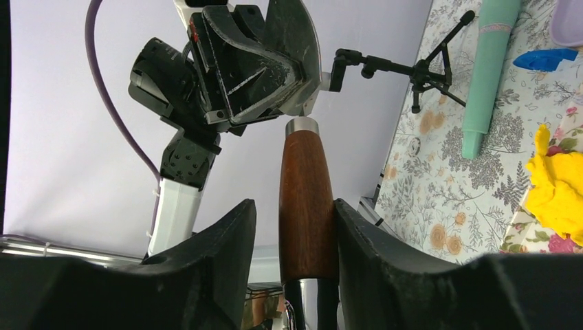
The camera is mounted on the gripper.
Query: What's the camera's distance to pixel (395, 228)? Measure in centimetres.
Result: Approximately 60.3 cm.
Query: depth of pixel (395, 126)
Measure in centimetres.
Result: Approximately 77.9 cm.
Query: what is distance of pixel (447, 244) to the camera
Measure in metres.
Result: Approximately 0.437 m.
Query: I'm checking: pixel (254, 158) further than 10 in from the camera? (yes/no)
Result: Yes.
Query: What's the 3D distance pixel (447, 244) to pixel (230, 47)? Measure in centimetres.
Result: Approximately 40.1 cm.
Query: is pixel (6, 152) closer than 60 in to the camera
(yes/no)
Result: Yes.
